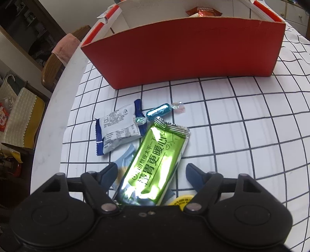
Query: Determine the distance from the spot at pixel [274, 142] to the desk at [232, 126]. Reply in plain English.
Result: In the real scene, the spot at pixel [274, 142] and the desk at [232, 126] are separated by 64 millimeters, point to point.
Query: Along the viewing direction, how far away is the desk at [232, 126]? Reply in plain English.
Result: Looking through the camera, the desk at [232, 126] is about 162 millimeters away.
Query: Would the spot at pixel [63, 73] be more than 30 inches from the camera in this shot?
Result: no
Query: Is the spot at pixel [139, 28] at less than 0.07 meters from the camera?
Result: no
